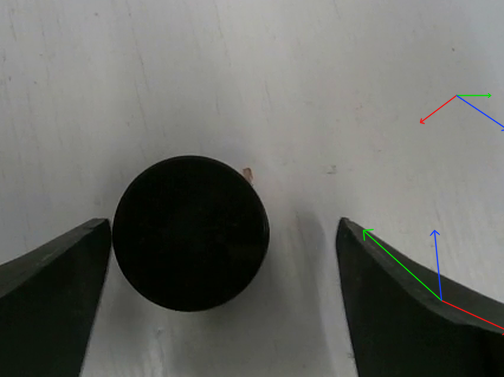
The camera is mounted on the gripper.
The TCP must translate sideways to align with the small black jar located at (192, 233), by 0.008 meters left.
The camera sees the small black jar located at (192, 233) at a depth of 0.131 meters.
